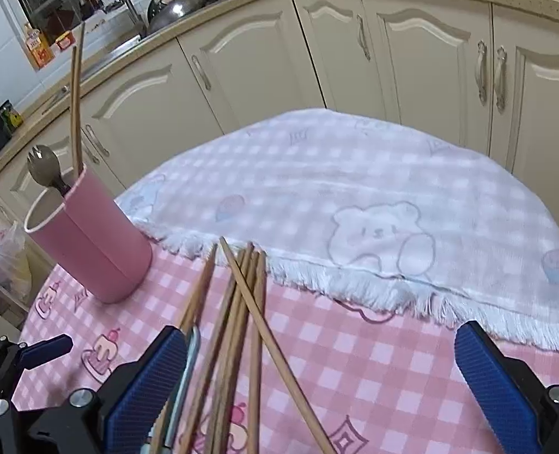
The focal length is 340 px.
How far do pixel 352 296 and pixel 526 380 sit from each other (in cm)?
14.5

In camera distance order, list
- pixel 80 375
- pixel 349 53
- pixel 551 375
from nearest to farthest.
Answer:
pixel 551 375 < pixel 80 375 < pixel 349 53

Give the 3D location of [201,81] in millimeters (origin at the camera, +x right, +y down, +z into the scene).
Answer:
(-284, -505, 1079)

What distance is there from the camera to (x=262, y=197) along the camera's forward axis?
0.306 metres

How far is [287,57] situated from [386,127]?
3.306 feet

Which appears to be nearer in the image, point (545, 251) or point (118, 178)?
point (545, 251)

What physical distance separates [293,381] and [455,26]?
27.13 inches

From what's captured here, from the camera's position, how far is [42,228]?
8.64 inches

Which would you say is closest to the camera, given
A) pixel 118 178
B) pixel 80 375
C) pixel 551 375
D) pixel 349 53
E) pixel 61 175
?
pixel 551 375

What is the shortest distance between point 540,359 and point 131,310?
0.314m

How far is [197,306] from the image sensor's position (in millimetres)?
250

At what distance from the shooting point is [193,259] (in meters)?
0.290

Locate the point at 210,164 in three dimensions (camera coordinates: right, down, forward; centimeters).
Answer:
(-8.0, -7.2, 38.0)

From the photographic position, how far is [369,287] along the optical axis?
208 mm

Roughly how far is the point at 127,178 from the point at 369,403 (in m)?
1.204

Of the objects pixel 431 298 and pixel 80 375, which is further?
pixel 80 375

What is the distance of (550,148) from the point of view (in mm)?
471

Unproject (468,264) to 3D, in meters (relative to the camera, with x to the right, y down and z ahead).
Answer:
(0.120, 0.024, 0.191)

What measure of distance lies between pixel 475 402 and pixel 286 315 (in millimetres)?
133

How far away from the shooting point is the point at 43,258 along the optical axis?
1.140m

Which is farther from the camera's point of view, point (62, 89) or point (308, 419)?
point (62, 89)

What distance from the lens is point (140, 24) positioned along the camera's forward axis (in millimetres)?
1192

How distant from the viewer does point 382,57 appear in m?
0.816
